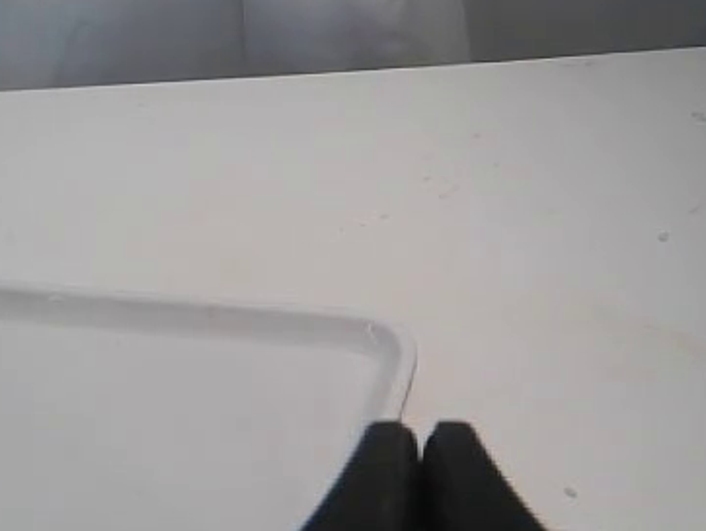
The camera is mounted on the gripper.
<question>Check which of the spot at (188, 449) and the spot at (176, 326) is farther from the camera.</question>
<answer>the spot at (176, 326)</answer>
<question>what is distance of the spot at (658, 328) to the camera</question>
<answer>17 in</answer>
<question>I'd like the distance from the camera to the spot at (252, 477).</question>
<answer>14 in</answer>
<question>Which is closer to where the photo was taken from, the spot at (71, 342) or the spot at (619, 69)?</question>
<answer>the spot at (71, 342)</answer>
<question>Say the depth of the spot at (634, 418).</question>
<answer>15 in</answer>
<question>The spot at (176, 326) is how far from the spot at (658, 328)?</question>
<answer>9 in</answer>
<question>Could you work out the distance between the spot at (252, 477) and the spot at (634, 418)?</question>
<answer>6 in</answer>
